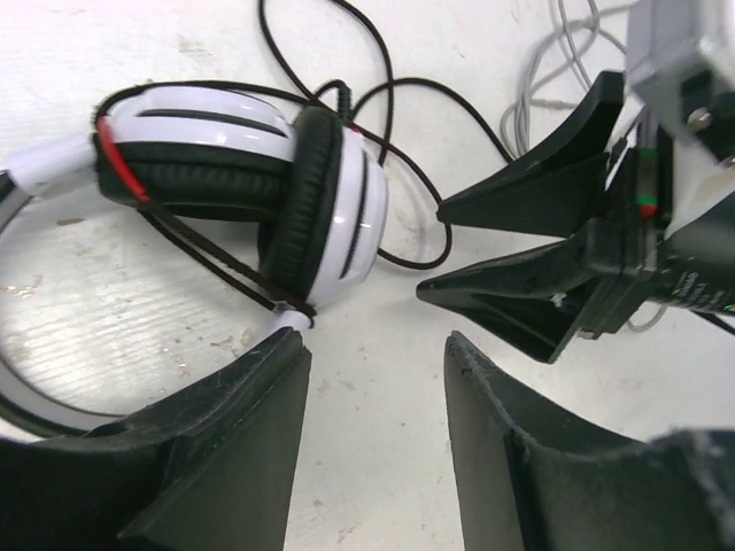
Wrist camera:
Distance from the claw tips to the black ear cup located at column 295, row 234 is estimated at 91 millimeters.
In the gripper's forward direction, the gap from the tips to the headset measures 88 millimeters.
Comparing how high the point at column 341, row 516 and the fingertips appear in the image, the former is lower.
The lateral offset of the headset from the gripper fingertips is 75 millimeters left.
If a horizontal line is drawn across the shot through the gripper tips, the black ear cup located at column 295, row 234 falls above it.
